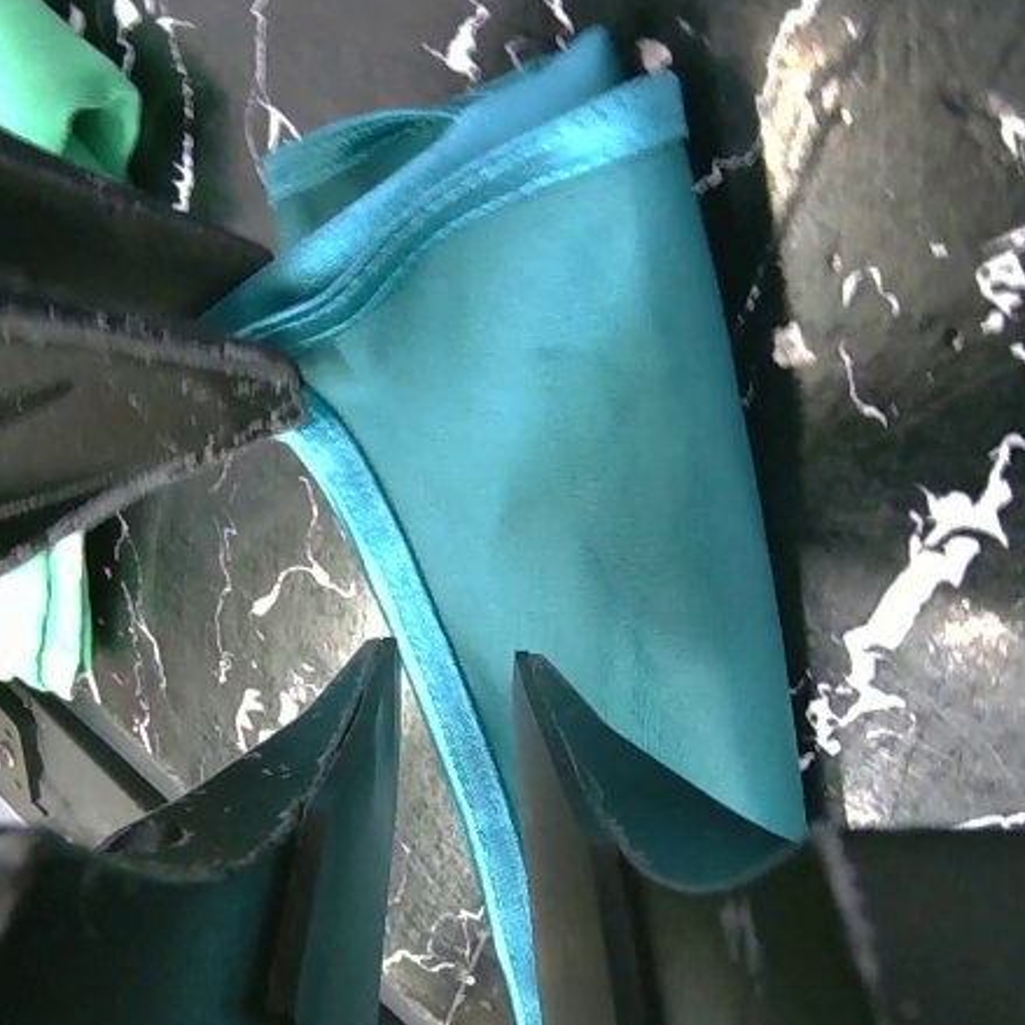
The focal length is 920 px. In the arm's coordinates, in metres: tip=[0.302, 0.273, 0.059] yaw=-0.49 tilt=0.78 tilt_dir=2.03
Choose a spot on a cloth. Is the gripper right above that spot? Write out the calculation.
Cloth: at (491, 293)
Going straight down, the gripper lands at: (538, 604)
Offset right in the image ≈ -0.004 m
Offset up in the image ≈ 0.057 m
Image right, in the arm's axes = (cos(yaw), sin(yaw)) = (cos(-0.49), sin(-0.49)) = (0.882, -0.471)
Image up, in the arm's axes = (-sin(yaw), cos(yaw)) = (0.471, 0.882)
Move = offset right × image right + offset up × image up = -0.004 × (0.882, -0.471) + 0.057 × (0.471, 0.882) = (0.023, 0.052) m
New position = tip + move = (0.302, 0.273) + (0.023, 0.052) = (0.325, 0.325) m
Length of the move = √(0.023² + 0.052²) = 0.057 m
Lined up (within 0.02 m)? 0.057 ≥ 0.02, so no
